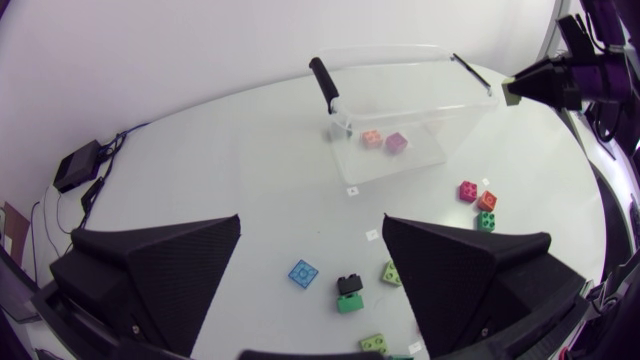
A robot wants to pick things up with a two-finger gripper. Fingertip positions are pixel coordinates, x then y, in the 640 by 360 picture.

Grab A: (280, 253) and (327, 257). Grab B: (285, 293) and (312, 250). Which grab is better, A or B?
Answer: B

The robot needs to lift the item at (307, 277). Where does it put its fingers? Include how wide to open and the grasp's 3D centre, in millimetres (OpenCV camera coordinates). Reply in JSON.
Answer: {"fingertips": [[289, 264], [318, 285]], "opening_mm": 53, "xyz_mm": [-10, 162, 301]}

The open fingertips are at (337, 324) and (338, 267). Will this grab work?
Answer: Yes

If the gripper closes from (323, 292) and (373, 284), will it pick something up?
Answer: Yes

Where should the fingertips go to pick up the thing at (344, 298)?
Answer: [[329, 295], [367, 292]]

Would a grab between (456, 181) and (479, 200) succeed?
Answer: No

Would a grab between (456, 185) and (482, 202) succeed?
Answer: No

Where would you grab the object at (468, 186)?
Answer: [[469, 180], [469, 209]]

